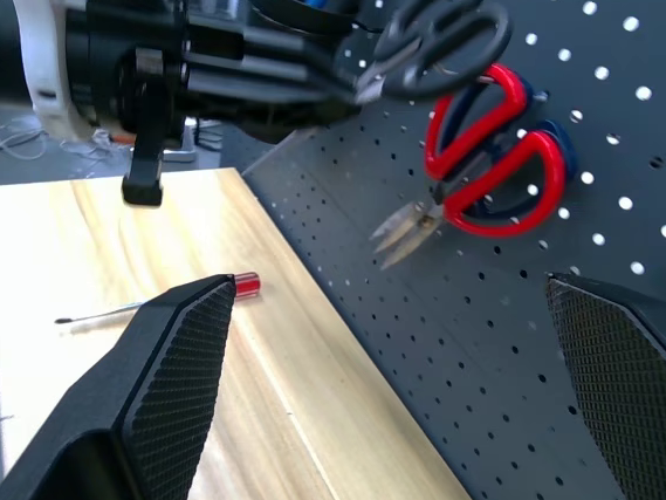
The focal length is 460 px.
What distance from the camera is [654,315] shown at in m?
0.07

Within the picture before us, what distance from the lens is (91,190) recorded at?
21.82 inches

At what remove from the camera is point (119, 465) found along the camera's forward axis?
2.36 inches

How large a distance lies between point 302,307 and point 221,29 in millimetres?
344

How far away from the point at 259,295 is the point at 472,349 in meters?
0.23

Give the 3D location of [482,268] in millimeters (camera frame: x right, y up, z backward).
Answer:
(102, -13, -310)

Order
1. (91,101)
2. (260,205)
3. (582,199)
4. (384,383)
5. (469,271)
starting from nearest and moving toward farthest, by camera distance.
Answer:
(91,101) → (582,199) → (469,271) → (384,383) → (260,205)

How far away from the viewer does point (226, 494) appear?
337 mm

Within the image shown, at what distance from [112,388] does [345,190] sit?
15.60 inches

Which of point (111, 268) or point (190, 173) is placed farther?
point (190, 173)

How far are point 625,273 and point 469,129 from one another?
0.11 m

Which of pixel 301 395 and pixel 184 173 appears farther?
pixel 184 173

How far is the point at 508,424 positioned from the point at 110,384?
0.33 metres

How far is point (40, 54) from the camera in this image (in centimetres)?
16.0

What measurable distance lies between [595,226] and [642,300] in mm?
183

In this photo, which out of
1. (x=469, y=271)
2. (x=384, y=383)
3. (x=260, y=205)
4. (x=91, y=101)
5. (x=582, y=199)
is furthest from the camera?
(x=260, y=205)

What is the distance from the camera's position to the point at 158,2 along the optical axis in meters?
0.17

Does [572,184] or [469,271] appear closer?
[572,184]

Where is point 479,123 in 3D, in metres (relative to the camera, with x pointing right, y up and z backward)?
(0.084, 0.072, -0.260)

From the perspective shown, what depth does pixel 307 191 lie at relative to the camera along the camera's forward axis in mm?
522

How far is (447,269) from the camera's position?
0.34m

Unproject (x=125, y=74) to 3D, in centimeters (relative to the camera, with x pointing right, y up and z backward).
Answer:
(-7.7, 6.6, -17.3)

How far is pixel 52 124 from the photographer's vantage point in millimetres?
181
